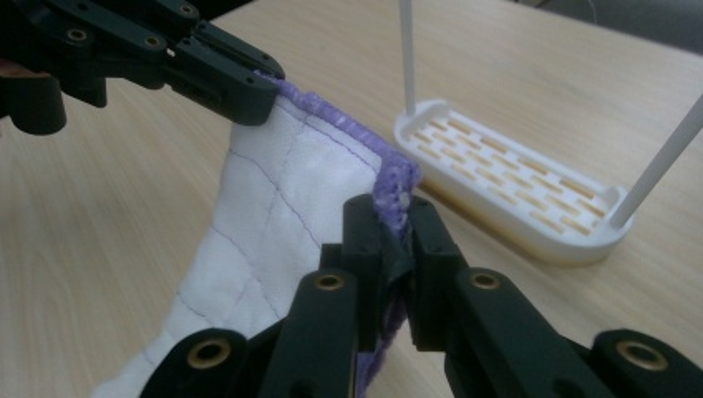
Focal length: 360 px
> Out of the cloth located at 274,206 and pixel 350,27, which is closer in?
the cloth located at 274,206
> distance camera pixel 551,169
9.7 in
> the depth at pixel 615,300?
7.9 in
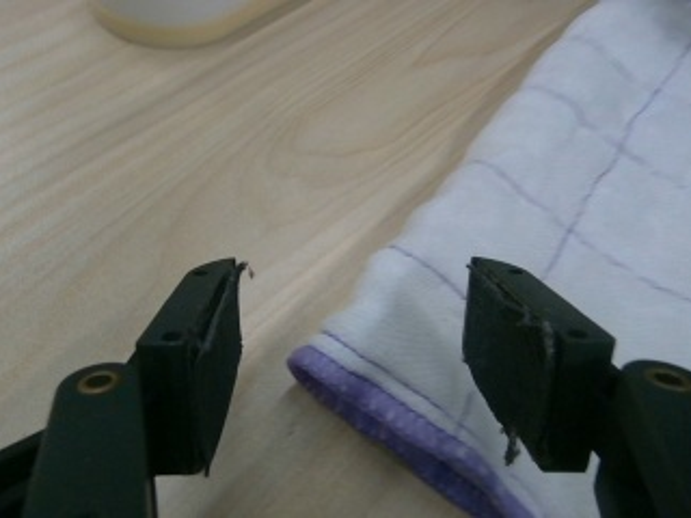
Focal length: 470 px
> Out of pixel 348,260 and pixel 538,121, which is closer in?
pixel 348,260
> distance camera the cloth located at 551,216
6.3 in
> the depth at pixel 627,355?
5.6 in
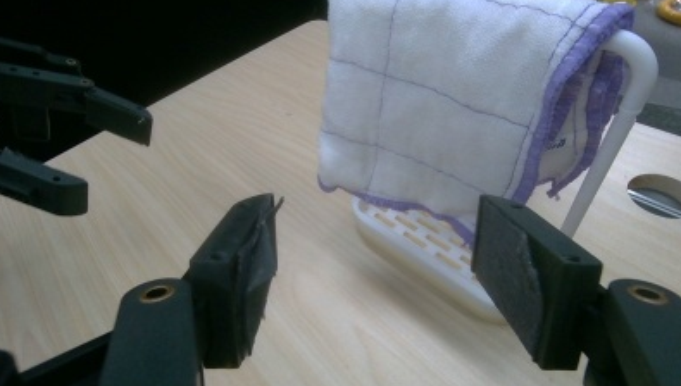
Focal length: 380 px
> Out of pixel 426,317 and the cloth located at 442,92, which is closer in?
the cloth located at 442,92
> distance camera pixel 559,169
7.5 in
> the depth at pixel 530,23?
5.5 in
